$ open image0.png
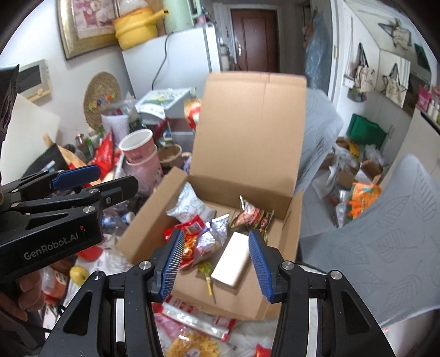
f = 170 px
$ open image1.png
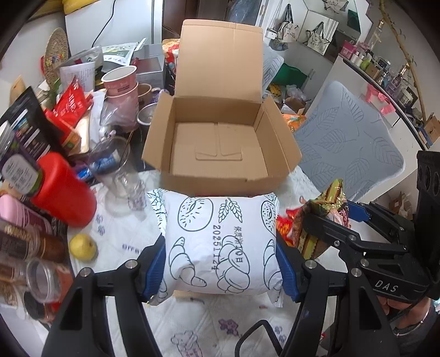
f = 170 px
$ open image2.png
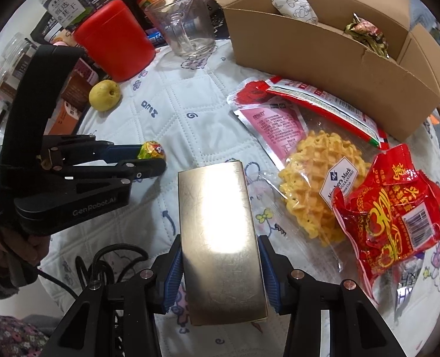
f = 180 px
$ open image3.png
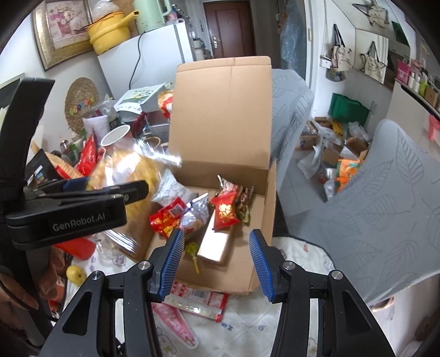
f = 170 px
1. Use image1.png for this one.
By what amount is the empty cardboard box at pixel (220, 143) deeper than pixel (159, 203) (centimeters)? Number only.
30.4
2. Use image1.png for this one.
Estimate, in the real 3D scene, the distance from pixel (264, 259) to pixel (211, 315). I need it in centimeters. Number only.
24.7
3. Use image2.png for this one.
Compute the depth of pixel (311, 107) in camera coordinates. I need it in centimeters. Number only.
13.5
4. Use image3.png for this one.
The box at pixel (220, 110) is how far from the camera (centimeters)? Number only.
32.6
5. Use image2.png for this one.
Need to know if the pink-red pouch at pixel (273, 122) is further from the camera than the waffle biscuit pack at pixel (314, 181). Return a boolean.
True
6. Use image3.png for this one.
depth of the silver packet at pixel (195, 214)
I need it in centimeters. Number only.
31.1
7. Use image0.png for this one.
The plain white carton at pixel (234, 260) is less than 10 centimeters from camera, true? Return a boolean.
False
